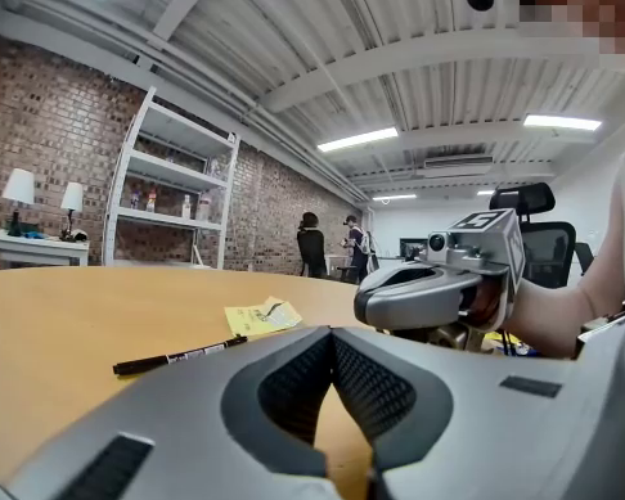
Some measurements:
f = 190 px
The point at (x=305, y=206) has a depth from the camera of 12.2 ft.
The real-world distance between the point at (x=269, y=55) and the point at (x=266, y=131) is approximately 3.5 ft.
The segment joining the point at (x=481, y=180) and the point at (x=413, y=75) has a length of 11.6 ft.
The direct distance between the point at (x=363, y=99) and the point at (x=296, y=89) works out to 3.2 ft.
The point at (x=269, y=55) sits 5.0 ft from the camera.
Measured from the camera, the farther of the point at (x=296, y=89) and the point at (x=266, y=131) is the point at (x=266, y=131).
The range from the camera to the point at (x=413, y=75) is 5.2 ft.
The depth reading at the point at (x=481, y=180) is 11.7 ft.
